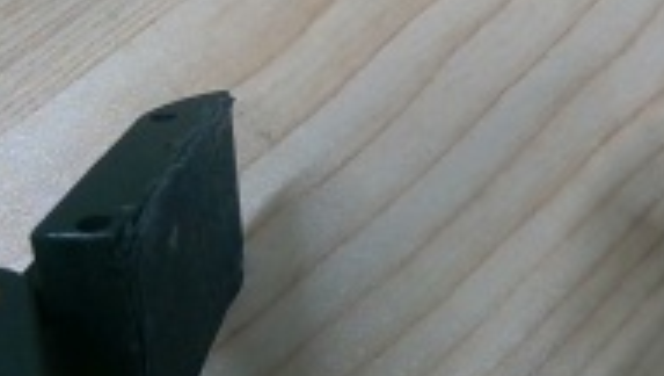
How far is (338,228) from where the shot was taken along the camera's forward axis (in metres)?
0.109

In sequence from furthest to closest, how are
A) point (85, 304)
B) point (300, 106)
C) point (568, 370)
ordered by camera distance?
1. point (300, 106)
2. point (568, 370)
3. point (85, 304)

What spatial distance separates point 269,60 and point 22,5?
43 mm

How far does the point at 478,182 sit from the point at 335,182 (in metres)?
0.021

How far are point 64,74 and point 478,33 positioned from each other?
66mm

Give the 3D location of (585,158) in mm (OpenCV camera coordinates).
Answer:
(38, -4, 110)

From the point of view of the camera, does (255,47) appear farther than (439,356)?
Yes

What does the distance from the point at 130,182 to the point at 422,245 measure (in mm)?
46

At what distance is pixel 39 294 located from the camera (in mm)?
71

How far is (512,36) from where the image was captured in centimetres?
12.0

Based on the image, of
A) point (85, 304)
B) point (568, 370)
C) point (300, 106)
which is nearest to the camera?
point (85, 304)

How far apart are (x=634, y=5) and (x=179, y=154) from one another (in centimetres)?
8.1

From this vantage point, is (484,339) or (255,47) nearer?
(484,339)

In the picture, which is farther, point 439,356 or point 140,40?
point 140,40

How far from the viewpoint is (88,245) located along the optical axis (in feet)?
0.220

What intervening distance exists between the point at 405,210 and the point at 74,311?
0.172 ft

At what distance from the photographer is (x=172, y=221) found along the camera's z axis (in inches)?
3.01

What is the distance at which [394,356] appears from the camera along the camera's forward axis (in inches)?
3.98

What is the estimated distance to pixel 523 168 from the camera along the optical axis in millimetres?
110

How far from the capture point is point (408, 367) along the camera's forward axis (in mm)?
100

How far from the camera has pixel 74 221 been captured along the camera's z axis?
0.069m

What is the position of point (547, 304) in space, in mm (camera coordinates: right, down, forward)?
(30, 16, 102)

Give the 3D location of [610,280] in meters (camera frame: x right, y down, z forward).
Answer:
(0.039, 0.013, 0.102)
